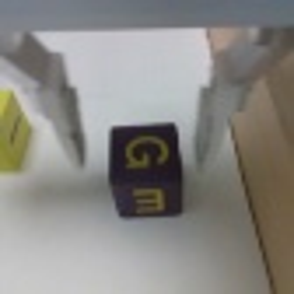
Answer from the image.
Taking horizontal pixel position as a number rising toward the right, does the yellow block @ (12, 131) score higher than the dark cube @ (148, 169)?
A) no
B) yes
A) no
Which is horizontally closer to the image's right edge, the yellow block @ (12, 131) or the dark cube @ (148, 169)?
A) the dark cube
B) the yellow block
A) the dark cube
